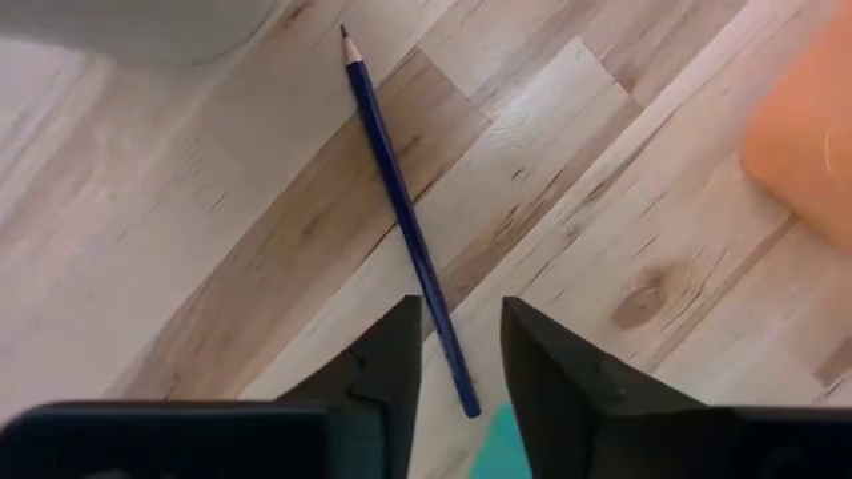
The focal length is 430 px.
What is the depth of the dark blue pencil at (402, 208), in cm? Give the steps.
True span ≈ 17.5 cm
Opposite edges: (341, 26), (472, 416)
Span in the image = sqrt((472 - 341)^2 + (416 - 26)^2) = 411 px
Distance = focal length * true span / span in the image = 430 * 17.5 / 411 = 18.3 cm
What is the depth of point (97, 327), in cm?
17.6
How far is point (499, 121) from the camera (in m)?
0.176
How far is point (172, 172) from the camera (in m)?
0.167
